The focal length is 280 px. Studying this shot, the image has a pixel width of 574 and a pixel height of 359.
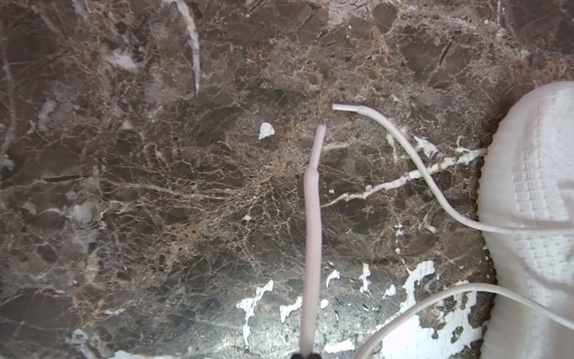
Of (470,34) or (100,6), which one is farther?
(470,34)

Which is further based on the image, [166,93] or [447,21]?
[447,21]

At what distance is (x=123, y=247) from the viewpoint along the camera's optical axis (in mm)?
169

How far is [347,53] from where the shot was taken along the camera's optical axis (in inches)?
7.32

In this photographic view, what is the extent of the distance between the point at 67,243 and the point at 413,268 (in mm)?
221

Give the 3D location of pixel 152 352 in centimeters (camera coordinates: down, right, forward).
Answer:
(10.1, -8.4, 17.4)

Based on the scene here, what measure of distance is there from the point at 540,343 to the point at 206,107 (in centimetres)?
26.1

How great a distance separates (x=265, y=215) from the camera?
182 mm

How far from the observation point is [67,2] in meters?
0.160

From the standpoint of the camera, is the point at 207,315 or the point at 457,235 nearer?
the point at 207,315

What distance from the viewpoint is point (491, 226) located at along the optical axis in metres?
0.197

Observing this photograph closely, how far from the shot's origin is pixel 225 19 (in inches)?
6.80

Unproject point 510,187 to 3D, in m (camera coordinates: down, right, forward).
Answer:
(0.005, 0.153, 0.187)

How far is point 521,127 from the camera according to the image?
0.604ft

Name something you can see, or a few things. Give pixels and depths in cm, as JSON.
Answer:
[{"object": "shoe", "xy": [541, 199], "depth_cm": 17.4}]

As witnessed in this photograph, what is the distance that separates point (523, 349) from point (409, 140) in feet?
0.519

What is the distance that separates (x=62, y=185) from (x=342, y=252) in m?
0.169

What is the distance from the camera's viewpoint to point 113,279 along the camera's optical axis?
169 mm
